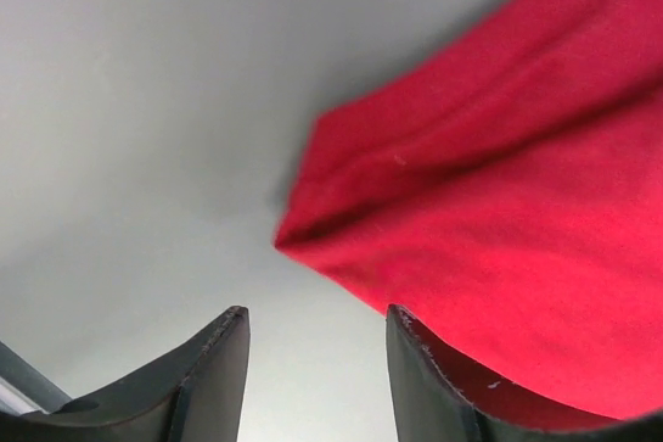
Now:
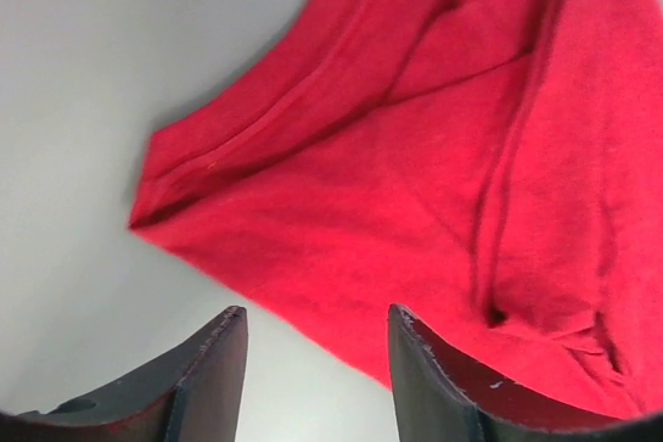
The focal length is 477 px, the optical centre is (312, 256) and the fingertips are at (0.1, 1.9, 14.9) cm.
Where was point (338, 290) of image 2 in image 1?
[531, 327]
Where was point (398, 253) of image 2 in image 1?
[627, 286]
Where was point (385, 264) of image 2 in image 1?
[604, 298]
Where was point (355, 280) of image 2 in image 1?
[556, 316]
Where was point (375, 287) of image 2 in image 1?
[580, 326]
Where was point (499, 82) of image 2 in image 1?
out of view
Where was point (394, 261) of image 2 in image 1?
[619, 295]
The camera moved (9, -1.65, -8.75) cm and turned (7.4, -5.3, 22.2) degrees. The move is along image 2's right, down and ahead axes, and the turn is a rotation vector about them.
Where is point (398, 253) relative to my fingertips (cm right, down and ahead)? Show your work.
In image 1: (627, 286)
Lens distortion: small
Without the rotation = (627, 286) rotated by (-7.4, 5.3, -22.2) degrees = (693, 212)
Parallax in x = 693 - 398 = 295 px
Pixels from centre = 693 - 312 = 381 px
Depth = (focal length × move right - pixels from centre × move ahead) / parallax = (477 × 9 - 381 × (-8.75)) / 295 = (4293 - (-3333.75)) / 295 = 7626.75 / 295 = 25.9 cm
Right of the camera = (x - centre x) × depth / focal length = (398 - 312) × 25.9 / 477 = 4.7 cm
Down from the camera = (y - centre y) × depth / focal length = (253 - 256) × 25.9 / 477 = -0.2 cm
From the fingertips = (right, down, depth) - fingertips = (4.7, -0.2, 25.9) - (0.1, 1.9, 14.9) = (4.6, -2.1, 11.0) cm
Between the fingers? no
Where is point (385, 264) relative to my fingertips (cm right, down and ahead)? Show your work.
In image 1: (604, 298)
Lens distortion: small
Without the rotation = (604, 298) rotated by (-7.4, 5.3, -22.2) degrees = (675, 233)
Parallax in x = 675 - 385 = 290 px
Pixels from centre = 675 - 312 = 363 px
Depth = (focal length × move right - pixels from centre × move ahead) / parallax = (477 × 9 - 363 × (-8.75)) / 290 = (4293 - (-3176.25)) / 290 = 7469.25 / 290 = 25.8 cm
Right of the camera = (x - centre x) × depth / focal length = (385 - 312) × 25.8 / 477 = 3.9 cm
Down from the camera = (y - centre y) × depth / focal length = (264 - 256) × 25.8 / 477 = 0.4 cm
From the fingertips = (right, down, depth) - fingertips = (3.9, 0.4, 25.8) - (0.1, 1.9, 14.9) = (3.8, -1.5, 10.9) cm
Between the fingers? no
